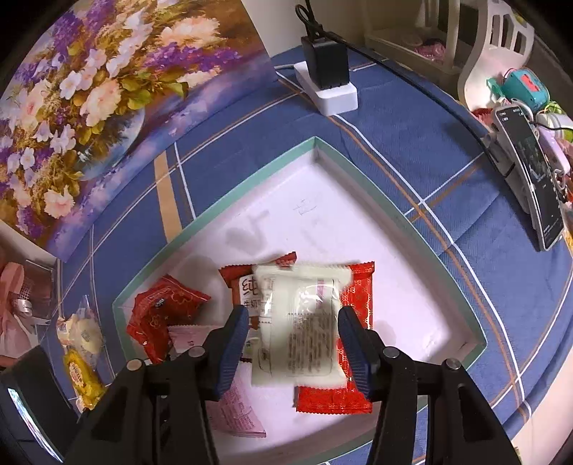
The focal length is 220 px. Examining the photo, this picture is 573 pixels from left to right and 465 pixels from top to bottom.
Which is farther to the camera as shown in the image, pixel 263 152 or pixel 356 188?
pixel 263 152

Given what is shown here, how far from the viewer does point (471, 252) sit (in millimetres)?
147

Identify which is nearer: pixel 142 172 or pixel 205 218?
pixel 205 218

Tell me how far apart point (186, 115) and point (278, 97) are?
0.139 metres

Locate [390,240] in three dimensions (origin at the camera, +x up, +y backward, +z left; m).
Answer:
(0.009, -0.167, -0.083)

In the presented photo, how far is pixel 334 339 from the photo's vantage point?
12.4 centimetres

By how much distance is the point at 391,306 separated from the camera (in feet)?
0.507

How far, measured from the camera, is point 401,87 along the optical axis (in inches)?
8.39

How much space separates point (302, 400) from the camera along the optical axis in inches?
5.59

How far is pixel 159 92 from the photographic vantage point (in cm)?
20.6

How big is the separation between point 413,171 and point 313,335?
17.5cm

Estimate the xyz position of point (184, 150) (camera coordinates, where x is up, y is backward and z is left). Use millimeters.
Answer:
(145, -267, 151)

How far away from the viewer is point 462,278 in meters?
0.144

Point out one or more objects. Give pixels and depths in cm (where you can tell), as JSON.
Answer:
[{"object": "tray", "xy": [251, 182], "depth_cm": 18.7}, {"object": "phone", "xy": [534, 179]}, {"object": "red packet", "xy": [333, 397], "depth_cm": 13.6}, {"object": "white snack packet", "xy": [301, 322], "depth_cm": 12.6}]

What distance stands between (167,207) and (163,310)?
0.141 meters

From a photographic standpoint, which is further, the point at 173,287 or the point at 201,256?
the point at 201,256

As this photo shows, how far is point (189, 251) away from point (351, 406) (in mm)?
203

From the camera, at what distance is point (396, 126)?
0.647ft
